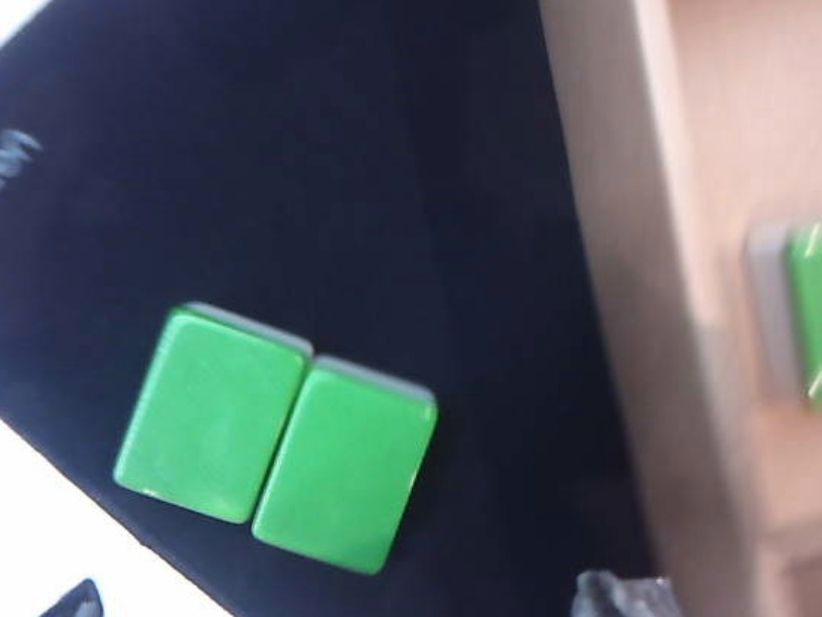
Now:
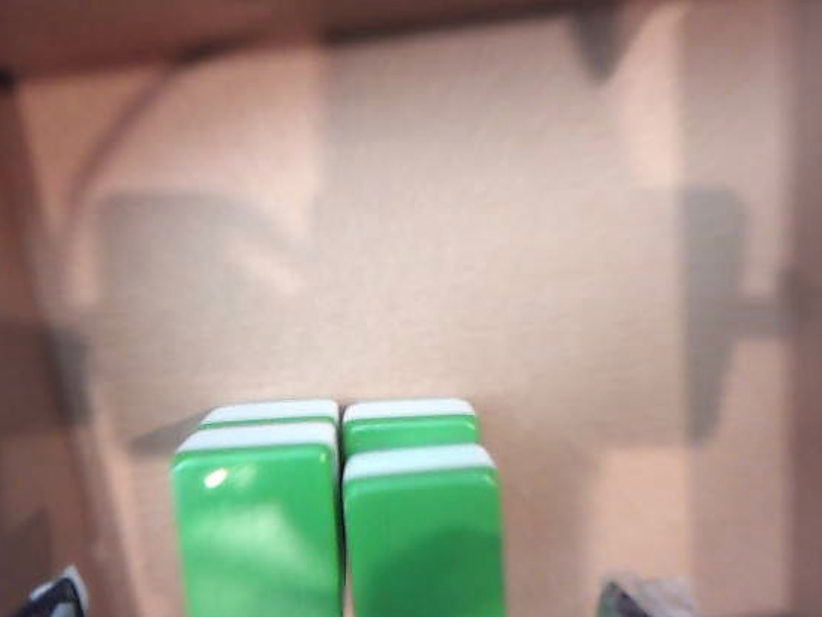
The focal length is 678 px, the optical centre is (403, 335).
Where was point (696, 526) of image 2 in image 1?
out of view
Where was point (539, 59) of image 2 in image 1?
out of view
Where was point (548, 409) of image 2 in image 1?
out of view
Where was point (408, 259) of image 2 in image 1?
out of view
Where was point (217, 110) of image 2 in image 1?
out of view
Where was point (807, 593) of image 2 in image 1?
out of view
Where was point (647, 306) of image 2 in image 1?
out of view
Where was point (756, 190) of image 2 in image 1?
out of view
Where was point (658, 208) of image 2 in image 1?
out of view
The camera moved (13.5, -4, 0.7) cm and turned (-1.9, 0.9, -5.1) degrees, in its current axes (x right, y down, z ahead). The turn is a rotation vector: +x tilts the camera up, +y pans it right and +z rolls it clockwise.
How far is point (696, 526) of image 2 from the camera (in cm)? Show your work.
Match in image 1: out of view, so can't triangulate
Estimated depth ≈ 18.9 cm
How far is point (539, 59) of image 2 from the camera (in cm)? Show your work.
Match in image 1: out of view, so can't triangulate
Estimated depth ≈ 16.1 cm
